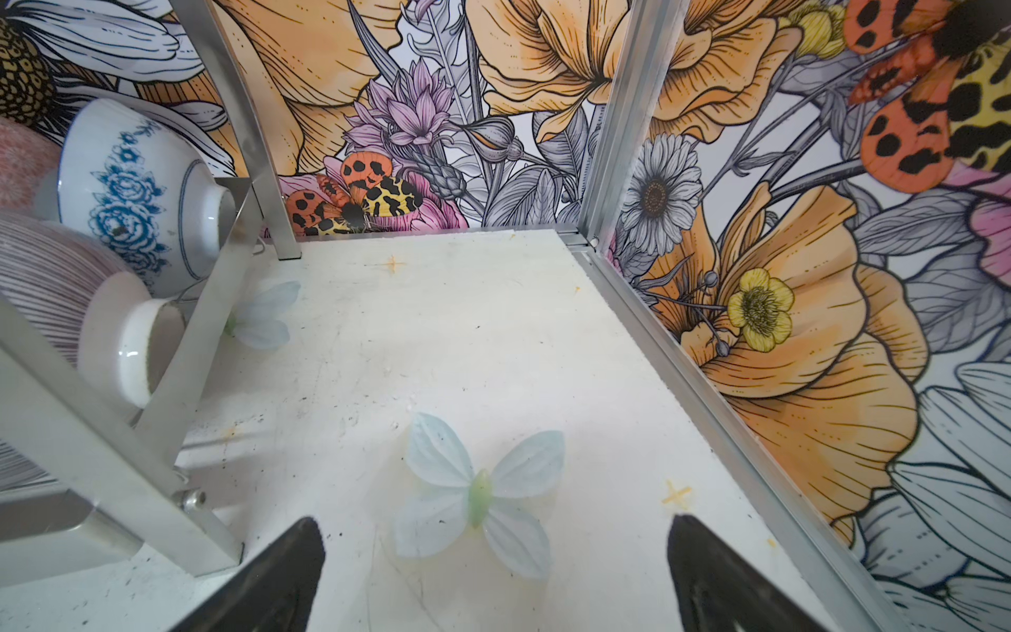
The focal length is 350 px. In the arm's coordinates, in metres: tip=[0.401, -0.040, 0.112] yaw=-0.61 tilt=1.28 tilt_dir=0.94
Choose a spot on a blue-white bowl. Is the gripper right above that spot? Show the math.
Blue-white bowl: pixel (131, 186)
Going straight down, the gripper lands at: (474, 624)
Error right in the picture ≈ -0.197 m
Error up in the picture ≈ 0.162 m
Picture right, in the arm's axes = (cos(yaw), sin(yaw)) = (cos(-0.61), sin(-0.61)) = (0.820, -0.573)
Picture up, in the arm's axes = (-sin(yaw), cos(yaw)) = (0.573, 0.820)
Move = error right × picture right + error up × picture up = -0.197 × (0.820, -0.573) + 0.162 × (0.573, 0.820) = (-0.069, 0.246) m
Target = tip + move = (0.401, -0.040) + (-0.069, 0.246) = (0.332, 0.206) m
Length of the move = √((-0.069)² + 0.246²) = 0.255 m
Lined up (within 0.02 m)? 0.255 ≥ 0.02, so no
